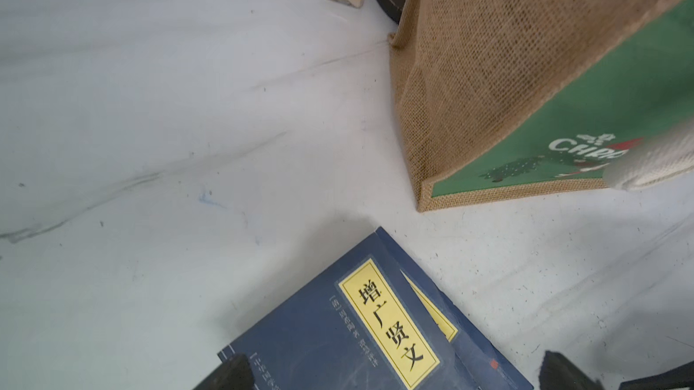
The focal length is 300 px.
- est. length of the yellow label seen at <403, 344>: 91 millimetres
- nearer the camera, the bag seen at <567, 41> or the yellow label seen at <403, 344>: The bag
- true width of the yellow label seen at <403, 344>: 29 millimetres
